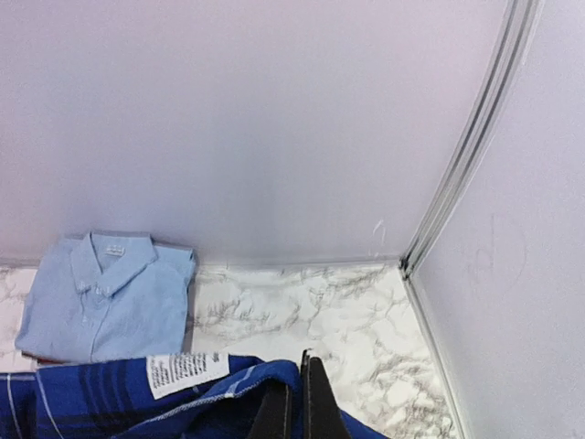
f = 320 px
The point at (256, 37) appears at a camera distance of 330 mm.
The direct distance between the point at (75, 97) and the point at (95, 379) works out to 365 mm.
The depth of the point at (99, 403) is 133 mm.
